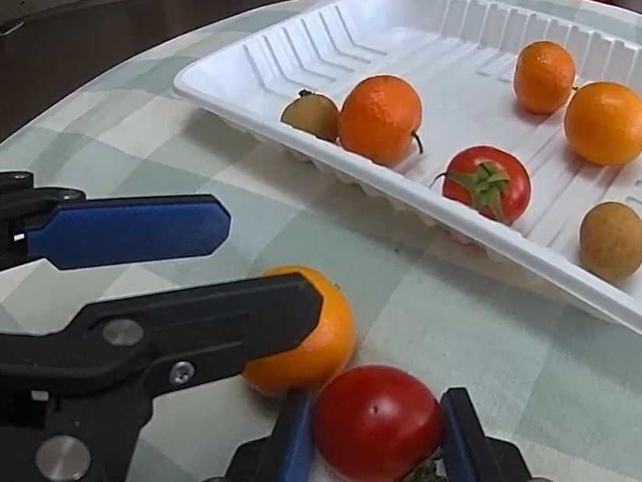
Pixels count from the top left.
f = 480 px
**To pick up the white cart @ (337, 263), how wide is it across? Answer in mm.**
No white cart in this image

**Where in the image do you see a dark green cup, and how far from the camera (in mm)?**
Not in frame

**Measure the width of the red tomato @ (379, 428) from the image. Answer in mm.**
~30 mm

